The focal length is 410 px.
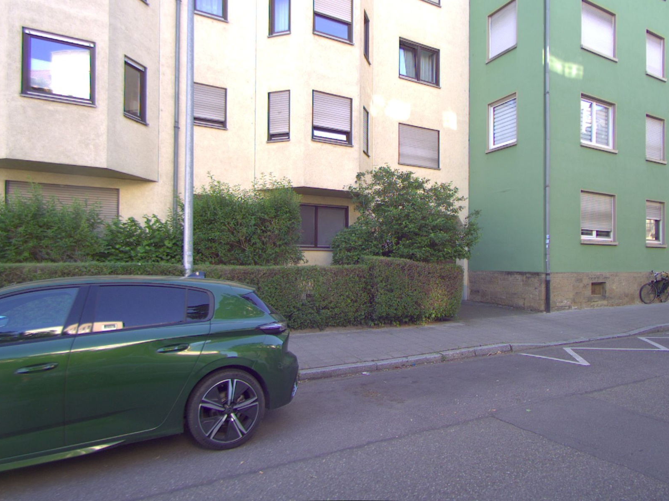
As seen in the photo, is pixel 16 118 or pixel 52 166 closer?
pixel 16 118

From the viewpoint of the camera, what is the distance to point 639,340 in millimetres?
8145

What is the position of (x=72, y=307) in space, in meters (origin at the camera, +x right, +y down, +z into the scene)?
(-1.98, 0.42, 3.22)

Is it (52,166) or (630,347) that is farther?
(52,166)

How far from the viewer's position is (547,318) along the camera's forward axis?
10.5 metres

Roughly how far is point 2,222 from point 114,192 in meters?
2.65

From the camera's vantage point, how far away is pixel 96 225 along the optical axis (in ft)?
31.5

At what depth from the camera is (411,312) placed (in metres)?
9.33

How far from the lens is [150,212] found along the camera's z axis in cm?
1003

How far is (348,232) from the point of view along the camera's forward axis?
10.1 metres

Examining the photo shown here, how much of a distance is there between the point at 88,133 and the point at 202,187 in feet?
8.75

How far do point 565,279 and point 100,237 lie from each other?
12277 mm

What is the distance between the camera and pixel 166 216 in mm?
10214

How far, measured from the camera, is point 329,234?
12200mm

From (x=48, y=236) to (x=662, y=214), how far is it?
61.8 ft

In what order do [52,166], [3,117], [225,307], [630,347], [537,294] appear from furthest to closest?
[537,294] → [52,166] → [3,117] → [630,347] → [225,307]

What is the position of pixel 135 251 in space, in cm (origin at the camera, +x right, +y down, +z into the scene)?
(-378, 3, 803)

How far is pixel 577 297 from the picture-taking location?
494 inches

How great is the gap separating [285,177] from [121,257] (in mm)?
4333

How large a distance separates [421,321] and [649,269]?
10.0 m

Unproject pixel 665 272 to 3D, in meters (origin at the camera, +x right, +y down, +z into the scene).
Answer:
(11.96, 0.77, 14.36)

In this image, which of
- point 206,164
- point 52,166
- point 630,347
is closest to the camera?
point 630,347

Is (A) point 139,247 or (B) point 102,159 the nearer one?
(A) point 139,247
